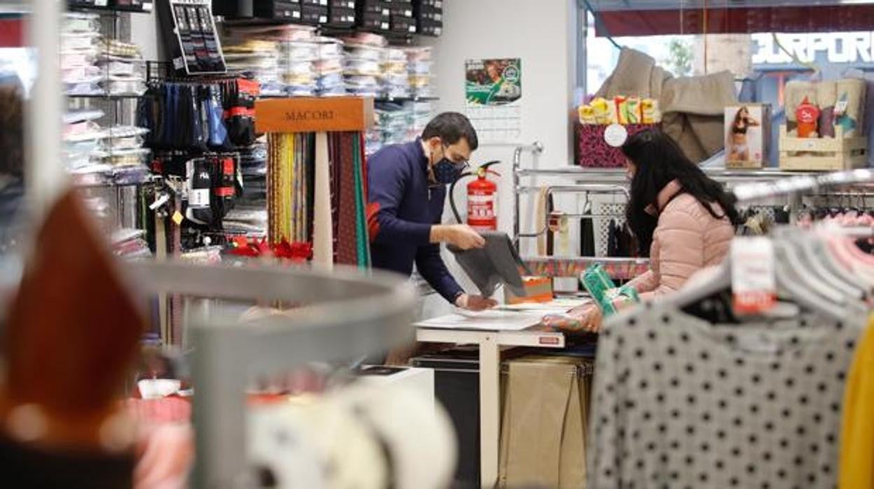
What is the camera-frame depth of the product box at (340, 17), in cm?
889.1
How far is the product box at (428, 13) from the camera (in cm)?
1002.3
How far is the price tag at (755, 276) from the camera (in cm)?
254.5
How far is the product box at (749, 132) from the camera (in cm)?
880.5
